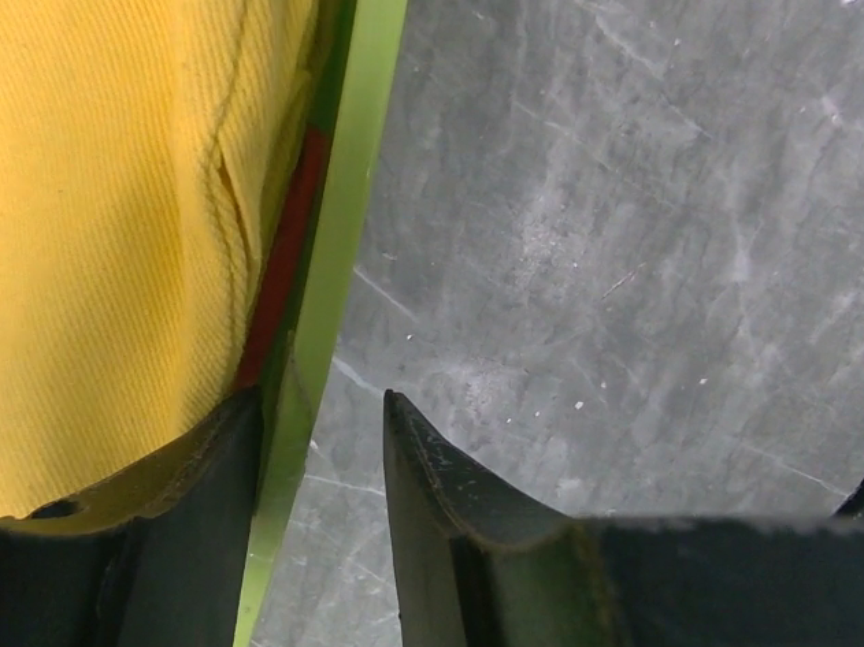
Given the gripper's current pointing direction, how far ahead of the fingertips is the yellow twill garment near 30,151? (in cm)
Counting only the direction the gripper points, the yellow twill garment near 30,151 is ahead of the jaw tips by 3.2 centimeters.

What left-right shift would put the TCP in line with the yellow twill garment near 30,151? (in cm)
The off-center distance of the yellow twill garment near 30,151 from the gripper centerline is 6.4 centimeters to the left.

